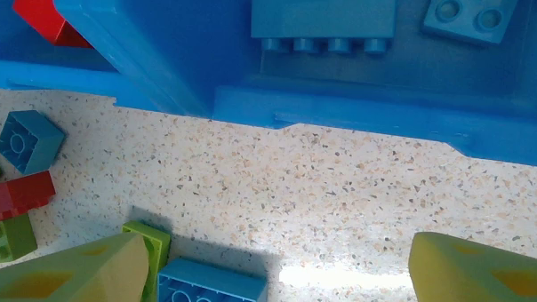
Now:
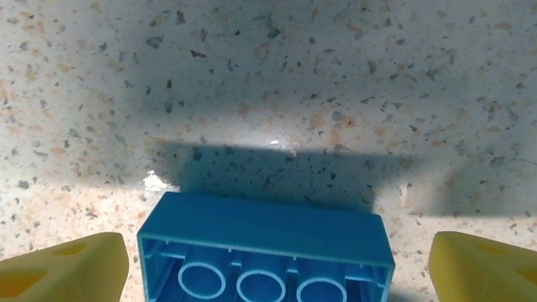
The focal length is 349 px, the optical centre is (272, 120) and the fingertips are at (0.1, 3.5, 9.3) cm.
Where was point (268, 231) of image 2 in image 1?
[212, 278]
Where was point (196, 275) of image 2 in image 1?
[179, 298]
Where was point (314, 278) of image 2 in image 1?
out of view
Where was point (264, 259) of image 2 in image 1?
[207, 292]
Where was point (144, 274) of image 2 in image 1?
[157, 292]
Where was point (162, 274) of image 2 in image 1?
[166, 297]
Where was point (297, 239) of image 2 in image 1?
[220, 283]
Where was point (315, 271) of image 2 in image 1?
[227, 301]
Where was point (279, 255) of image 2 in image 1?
[211, 288]
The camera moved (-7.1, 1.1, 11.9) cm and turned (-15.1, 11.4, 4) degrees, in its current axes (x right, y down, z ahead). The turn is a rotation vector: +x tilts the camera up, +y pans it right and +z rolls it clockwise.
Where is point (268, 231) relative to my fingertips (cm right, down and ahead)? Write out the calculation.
In image 1: (212, 278)
Lens distortion: small
Corrected for the turn = (212, 278) rotated by (15.1, -11.4, -4) degrees = (153, 188)
Disparity in x = 153 - 268 = -115 px
Pixels from centre = 153 - 272 = -119 px
Depth = (focal length * move right - pixels from centre * move ahead) / disparity = (349 * (-7.1) - (-119) * 11.9) / (-115) = (-2477.9 - (-1416.1)) / (-115) = -1061.8 / (-115) = 9.2 cm
Right of the camera = (x - centre x) * depth / focal length = (268 - 272) * 9.2 / 349 = -0.1 cm
Down from the camera = (y - centre y) * depth / focal length = (231 - 120) * 9.2 / 349 = 2.9 cm
From the fingertips = (right, down, depth) - fingertips = (-0.1, 2.9, 9.2) - (0.1, 3.5, 9.3) = (-0.2, -0.6, -0.1) cm
Between the fingers? yes
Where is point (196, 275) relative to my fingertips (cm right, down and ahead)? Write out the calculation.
In image 1: (179, 298)
Lens distortion: small
Corrected for the turn = (179, 298) rotated by (15.1, -11.4, -4) degrees = (122, 210)
Disparity in x = 122 - 196 = -74 px
Pixels from centre = 122 - 272 = -150 px
Depth = (focal length * move right - pixels from centre * move ahead) / disparity = (349 * (-7.1) - (-150) * 11.9) / (-74) = (-2477.9 - (-1785)) / (-74) = -692.9 / (-74) = 9.4 cm
Right of the camera = (x - centre x) * depth / focal length = (196 - 272) * 9.4 / 349 = -2.0 cm
Down from the camera = (y - centre y) * depth / focal length = (275 - 120) * 9.4 / 349 = 4.2 cm
From the fingertips = (right, down, depth) - fingertips = (-2.0, 4.2, 9.4) - (0.1, 3.5, 9.3) = (-2.1, 0.7, 0.1) cm
Between the fingers? maybe
